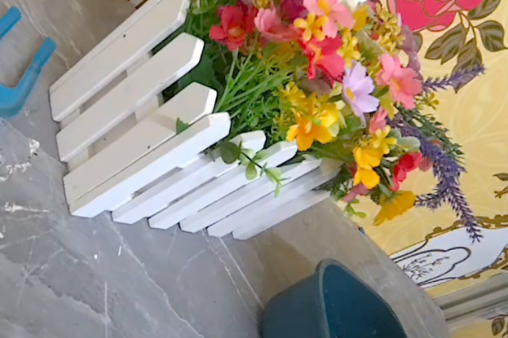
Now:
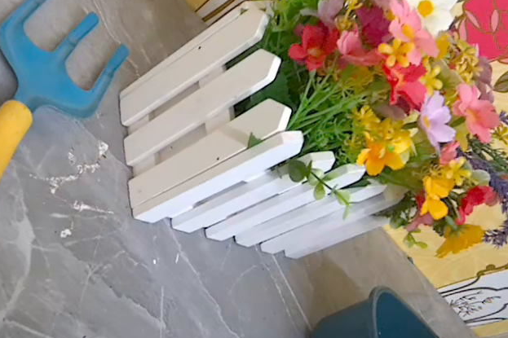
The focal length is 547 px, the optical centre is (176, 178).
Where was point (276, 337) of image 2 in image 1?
[227, 319]
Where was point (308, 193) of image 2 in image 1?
[242, 174]
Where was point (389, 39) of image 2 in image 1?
[304, 14]
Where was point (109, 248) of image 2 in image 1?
[46, 247]
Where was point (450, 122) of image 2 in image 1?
[374, 92]
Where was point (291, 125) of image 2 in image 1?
[218, 107]
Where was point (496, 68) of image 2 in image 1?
[426, 36]
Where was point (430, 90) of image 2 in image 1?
[349, 62]
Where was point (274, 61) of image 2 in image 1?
[197, 44]
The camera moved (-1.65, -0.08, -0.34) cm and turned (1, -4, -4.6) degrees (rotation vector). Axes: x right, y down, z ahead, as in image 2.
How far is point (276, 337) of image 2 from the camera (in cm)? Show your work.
Match in image 1: (227, 319)
Lens distortion: small, but non-square pixels can throw off triangulation
Estimated depth ~ 41.4 cm
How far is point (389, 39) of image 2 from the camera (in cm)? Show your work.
Match in image 1: (304, 14)
Lens distortion: small, but non-square pixels can throw off triangulation
Estimated depth ~ 25.3 cm
